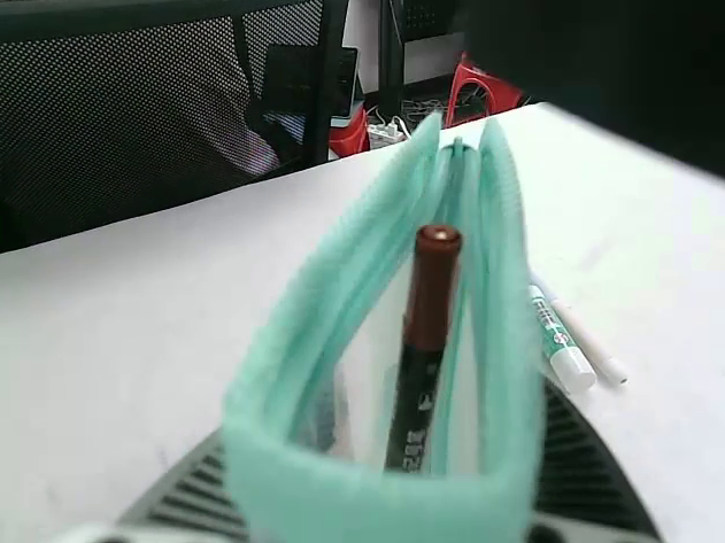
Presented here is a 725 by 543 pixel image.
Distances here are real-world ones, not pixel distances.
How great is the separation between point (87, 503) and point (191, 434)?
0.185 ft

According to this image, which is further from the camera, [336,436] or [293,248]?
[293,248]

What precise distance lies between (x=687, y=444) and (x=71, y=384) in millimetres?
362

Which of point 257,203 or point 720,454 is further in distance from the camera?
point 257,203

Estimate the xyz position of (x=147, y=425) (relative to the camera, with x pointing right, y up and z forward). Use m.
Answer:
(-0.119, -0.085, 0.287)

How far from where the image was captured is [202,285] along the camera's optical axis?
376mm

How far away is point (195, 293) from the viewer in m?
0.37

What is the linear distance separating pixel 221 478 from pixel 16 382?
0.31 metres

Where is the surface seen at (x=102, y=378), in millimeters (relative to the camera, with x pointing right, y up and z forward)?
(-159, -65, 317)

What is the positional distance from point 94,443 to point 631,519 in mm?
283

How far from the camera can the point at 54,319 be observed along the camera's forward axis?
364 millimetres

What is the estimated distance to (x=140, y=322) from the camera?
0.35m

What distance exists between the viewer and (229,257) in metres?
0.40

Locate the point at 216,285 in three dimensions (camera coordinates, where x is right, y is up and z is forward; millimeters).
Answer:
(-105, -10, 374)

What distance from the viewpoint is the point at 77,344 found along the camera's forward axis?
34.2 centimetres

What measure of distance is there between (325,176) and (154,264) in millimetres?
168

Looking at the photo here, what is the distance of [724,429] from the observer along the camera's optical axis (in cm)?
29.8

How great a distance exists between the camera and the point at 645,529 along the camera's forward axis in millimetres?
73

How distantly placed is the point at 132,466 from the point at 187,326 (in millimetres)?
100

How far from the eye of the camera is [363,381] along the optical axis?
0.30 metres
